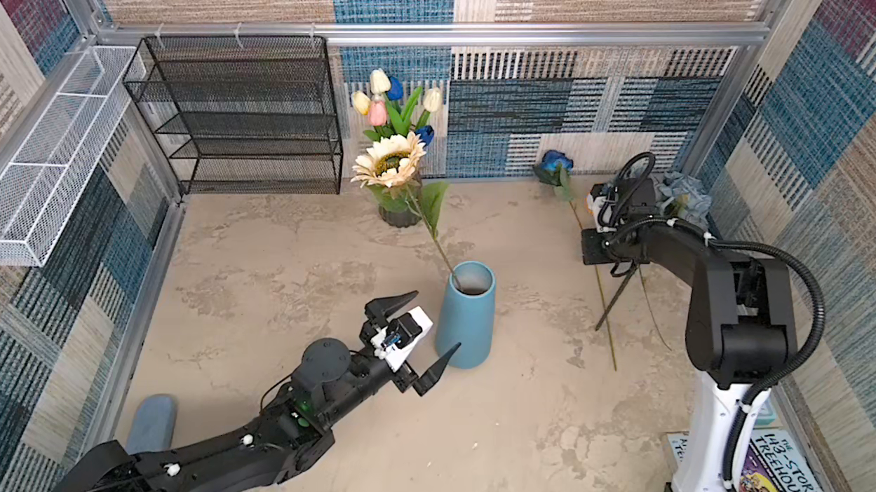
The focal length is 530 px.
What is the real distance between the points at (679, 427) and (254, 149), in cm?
99.6
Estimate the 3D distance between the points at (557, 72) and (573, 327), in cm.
51.2
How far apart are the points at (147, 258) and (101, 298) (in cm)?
18.8
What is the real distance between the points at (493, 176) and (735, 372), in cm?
77.4
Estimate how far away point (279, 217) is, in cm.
117.5
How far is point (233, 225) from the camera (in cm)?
116.7
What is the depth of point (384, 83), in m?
0.942
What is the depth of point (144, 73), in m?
0.953
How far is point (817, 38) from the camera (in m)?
0.873
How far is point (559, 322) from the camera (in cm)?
100.5
